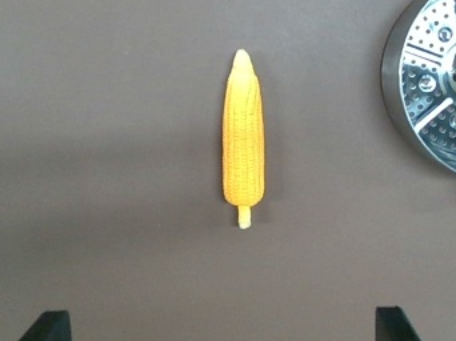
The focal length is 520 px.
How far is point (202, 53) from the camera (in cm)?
62.0
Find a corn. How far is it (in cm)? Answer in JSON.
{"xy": [244, 147], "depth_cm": 59.1}
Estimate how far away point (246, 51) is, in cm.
61.8
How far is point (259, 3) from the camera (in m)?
0.61
